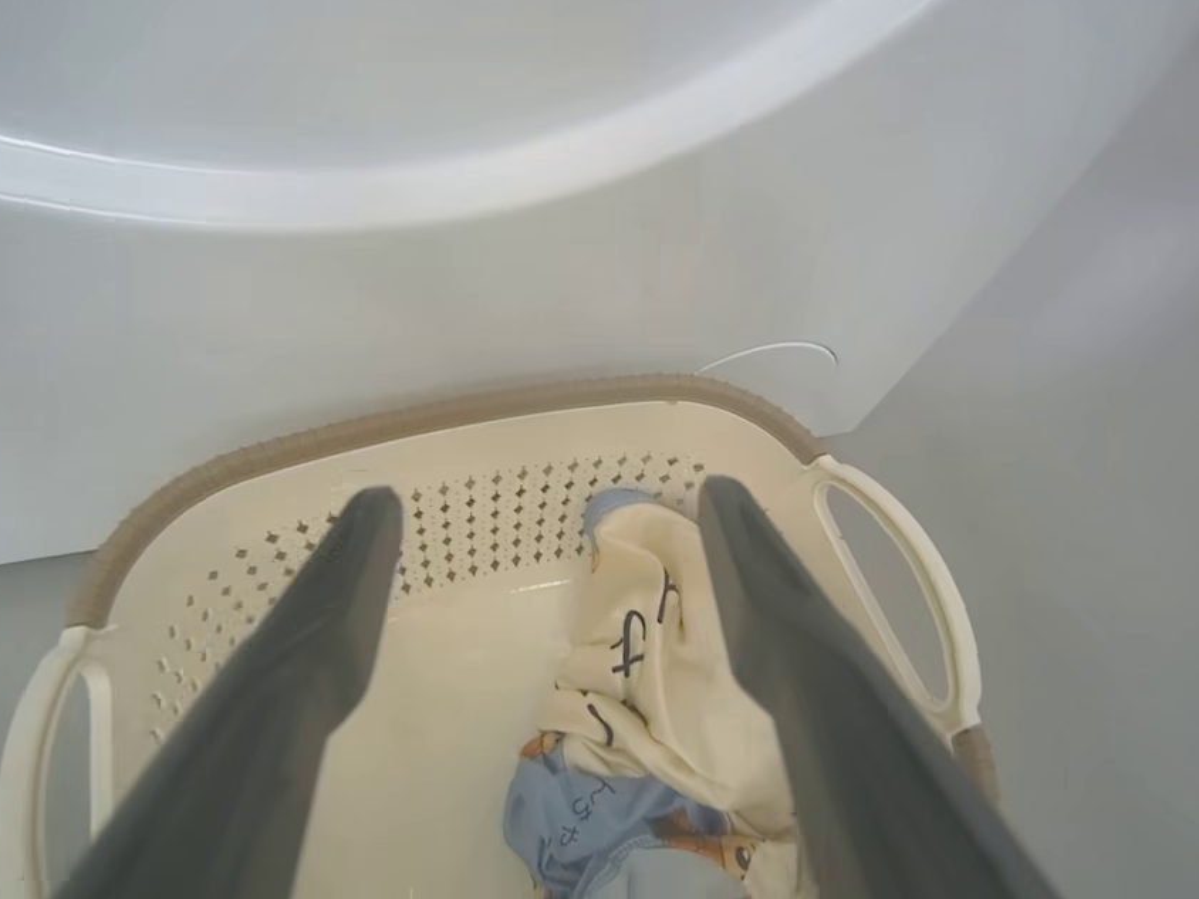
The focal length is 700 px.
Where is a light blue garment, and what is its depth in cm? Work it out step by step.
Location: (578, 823)
Edges: (503, 824), (728, 824)
Size in pixels = 728 - 503 = 225 px
Physical size ~ 9.4 cm
Distance from the camera = focal length * physical size / size in pixels = 700 * 9.4 / 225 = 29.2 cm
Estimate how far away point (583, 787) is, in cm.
28.9
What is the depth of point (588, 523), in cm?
34.6
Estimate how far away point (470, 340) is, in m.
0.276
